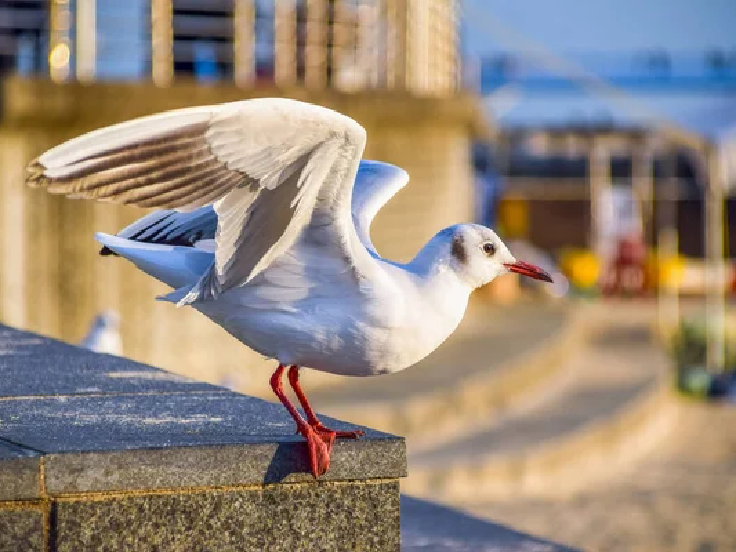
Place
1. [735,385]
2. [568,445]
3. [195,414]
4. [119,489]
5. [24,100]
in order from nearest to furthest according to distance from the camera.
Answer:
[119,489] → [195,414] → [24,100] → [568,445] → [735,385]

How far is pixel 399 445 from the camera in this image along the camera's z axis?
129 inches

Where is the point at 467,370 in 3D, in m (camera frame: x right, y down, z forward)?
(0.68, 0.65, 10.29)

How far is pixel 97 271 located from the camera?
8.40 m

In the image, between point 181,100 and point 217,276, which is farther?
point 181,100

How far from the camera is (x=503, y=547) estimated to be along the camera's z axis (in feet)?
14.7

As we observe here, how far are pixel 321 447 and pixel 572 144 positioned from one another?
112ft

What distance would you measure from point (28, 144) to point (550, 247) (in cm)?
2377

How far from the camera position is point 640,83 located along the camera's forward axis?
42373 millimetres

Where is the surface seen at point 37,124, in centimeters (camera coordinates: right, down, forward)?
(-183, -84, 825)

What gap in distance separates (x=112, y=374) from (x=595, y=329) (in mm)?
13344

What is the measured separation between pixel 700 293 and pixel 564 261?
2.16 m

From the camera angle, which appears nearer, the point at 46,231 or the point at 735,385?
the point at 46,231

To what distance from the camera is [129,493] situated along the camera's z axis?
298cm

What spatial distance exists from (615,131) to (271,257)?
31.4 m

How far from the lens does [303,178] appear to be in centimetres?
323

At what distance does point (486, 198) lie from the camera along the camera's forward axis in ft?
86.4

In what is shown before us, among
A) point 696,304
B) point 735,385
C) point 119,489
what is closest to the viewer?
point 119,489

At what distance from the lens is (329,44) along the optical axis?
10.7 meters

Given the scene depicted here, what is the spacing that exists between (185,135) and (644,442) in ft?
28.5

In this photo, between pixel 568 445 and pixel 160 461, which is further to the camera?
pixel 568 445

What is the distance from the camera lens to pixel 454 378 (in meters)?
9.78

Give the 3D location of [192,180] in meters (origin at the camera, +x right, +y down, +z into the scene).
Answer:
(-0.38, -0.21, 3.24)
